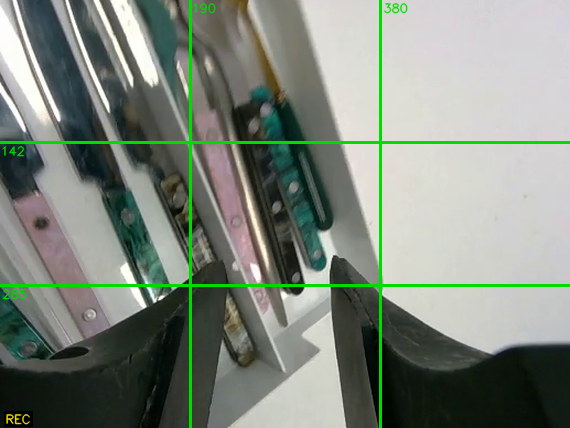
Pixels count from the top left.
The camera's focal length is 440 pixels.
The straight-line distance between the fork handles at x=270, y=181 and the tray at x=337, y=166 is 39 mm.
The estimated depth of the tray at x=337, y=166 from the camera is 244 mm.
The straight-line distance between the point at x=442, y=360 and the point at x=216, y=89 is 184 mm.
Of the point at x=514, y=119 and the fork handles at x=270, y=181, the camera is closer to the fork handles at x=270, y=181.
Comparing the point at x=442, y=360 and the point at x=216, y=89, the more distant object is the point at x=216, y=89.
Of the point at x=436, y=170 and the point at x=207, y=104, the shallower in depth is the point at x=207, y=104.
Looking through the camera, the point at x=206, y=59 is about 214 mm away.
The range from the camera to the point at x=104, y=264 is 203 mm.
